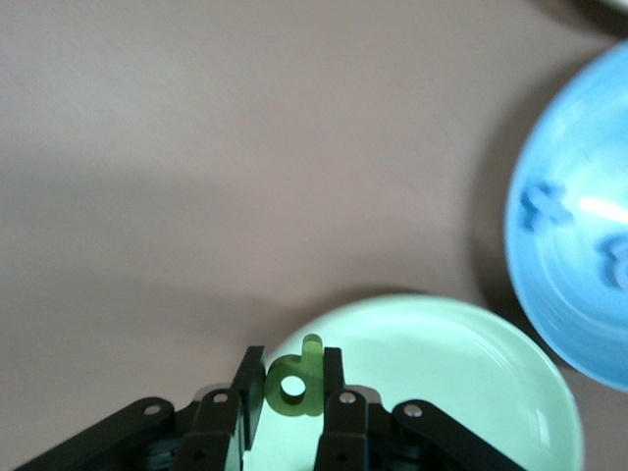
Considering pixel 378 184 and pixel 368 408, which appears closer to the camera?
pixel 368 408

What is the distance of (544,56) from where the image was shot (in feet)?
0.701

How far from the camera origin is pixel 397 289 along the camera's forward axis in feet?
0.759

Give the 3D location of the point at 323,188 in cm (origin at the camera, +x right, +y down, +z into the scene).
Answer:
(0.4, -3.0, 22.3)

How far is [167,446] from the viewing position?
0.106 meters

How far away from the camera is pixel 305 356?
0.477 ft

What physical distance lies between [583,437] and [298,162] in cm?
25.2

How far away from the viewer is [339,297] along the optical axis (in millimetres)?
232

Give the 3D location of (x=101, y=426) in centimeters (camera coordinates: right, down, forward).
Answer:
(-5.8, 5.1, 10.2)

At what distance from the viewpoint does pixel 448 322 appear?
225 millimetres

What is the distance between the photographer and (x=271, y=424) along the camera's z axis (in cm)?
23.3

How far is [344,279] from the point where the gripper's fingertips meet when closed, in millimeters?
81

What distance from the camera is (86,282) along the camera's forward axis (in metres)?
0.232

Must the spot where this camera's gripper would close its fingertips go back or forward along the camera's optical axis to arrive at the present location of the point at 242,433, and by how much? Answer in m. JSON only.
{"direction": "back", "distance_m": 0.044}

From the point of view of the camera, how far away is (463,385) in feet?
0.770

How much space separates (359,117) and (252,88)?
0.207 ft

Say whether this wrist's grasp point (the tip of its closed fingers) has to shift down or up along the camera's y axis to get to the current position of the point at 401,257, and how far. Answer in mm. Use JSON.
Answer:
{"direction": "up", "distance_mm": 51}

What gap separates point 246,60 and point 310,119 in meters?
0.049

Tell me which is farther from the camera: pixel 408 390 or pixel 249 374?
pixel 408 390

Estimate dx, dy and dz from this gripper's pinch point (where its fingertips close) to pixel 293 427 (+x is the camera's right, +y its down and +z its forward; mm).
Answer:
(-4, 56, 73)

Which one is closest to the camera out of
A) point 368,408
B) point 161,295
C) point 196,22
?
point 368,408

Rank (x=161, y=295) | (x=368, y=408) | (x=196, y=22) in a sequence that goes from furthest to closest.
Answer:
(x=161, y=295)
(x=196, y=22)
(x=368, y=408)

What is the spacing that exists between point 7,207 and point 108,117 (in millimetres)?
83

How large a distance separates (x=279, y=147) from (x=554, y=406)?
0.722ft

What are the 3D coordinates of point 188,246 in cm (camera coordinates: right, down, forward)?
(-7.7, 0.4, 22.8)

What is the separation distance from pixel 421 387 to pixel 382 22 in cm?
21.6

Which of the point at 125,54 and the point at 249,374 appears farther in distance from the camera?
the point at 125,54
